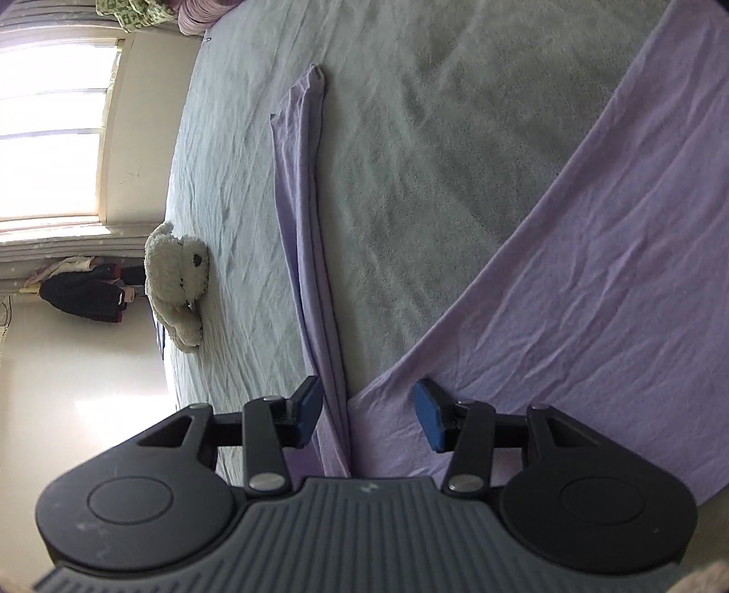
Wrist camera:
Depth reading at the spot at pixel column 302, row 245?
about 25.7 centimetres
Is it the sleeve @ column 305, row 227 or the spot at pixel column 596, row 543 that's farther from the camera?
the sleeve @ column 305, row 227
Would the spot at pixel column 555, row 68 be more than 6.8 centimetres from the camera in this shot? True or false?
true
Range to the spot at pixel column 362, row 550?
about 3.9 centimetres
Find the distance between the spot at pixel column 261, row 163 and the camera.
about 36.4 centimetres
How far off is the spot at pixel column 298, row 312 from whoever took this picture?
about 28.1 centimetres
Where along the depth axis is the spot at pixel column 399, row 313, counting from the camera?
about 19.5 centimetres
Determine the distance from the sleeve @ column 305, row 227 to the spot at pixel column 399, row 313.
about 11.3 centimetres
